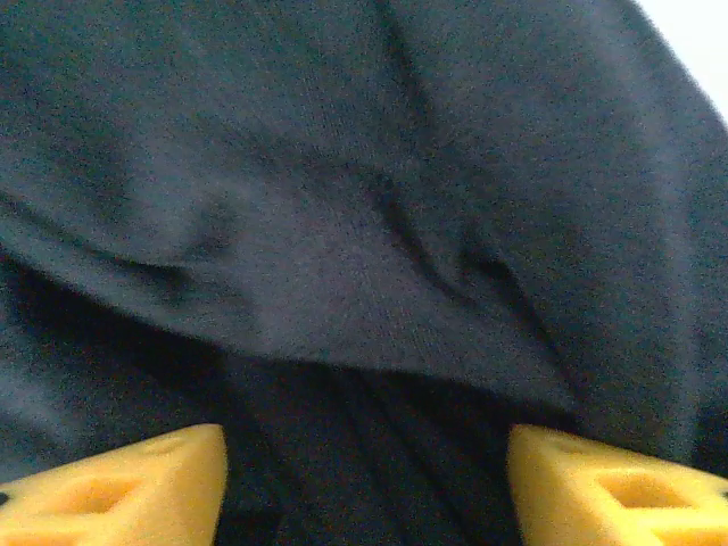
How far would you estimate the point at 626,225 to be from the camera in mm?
62

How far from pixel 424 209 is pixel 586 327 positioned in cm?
3.0

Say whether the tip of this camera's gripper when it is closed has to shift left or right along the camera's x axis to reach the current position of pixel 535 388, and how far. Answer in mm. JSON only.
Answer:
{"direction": "right", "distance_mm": 28}

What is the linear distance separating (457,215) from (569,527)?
5.1 centimetres

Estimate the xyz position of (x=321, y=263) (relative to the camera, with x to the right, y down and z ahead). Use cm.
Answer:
(-0.7, -0.2, 7.0)

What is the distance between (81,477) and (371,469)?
0.180ft

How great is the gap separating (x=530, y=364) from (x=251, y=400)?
0.06 m

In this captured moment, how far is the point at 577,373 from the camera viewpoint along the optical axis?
7.0 cm

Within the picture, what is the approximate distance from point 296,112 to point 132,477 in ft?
0.20

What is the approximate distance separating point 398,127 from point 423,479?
73mm

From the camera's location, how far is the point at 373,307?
0.07 m

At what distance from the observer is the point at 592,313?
0.216ft

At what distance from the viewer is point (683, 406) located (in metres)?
0.07

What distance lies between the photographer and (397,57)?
0.201 ft

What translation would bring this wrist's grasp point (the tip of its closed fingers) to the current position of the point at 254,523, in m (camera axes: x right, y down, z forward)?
(-0.025, 0.019, 0.004)

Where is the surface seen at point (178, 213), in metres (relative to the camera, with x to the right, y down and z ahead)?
(-0.028, -0.010, 0.066)

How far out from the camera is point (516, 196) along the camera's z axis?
63 millimetres

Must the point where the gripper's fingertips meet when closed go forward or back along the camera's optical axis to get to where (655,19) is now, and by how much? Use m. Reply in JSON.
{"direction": "forward", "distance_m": 0.119}

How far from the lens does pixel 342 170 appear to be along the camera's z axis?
0.07 metres

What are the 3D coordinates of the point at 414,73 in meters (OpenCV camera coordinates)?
(0.007, -0.028, 0.061)

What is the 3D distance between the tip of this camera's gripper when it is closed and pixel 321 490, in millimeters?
15

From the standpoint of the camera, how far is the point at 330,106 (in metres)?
0.07
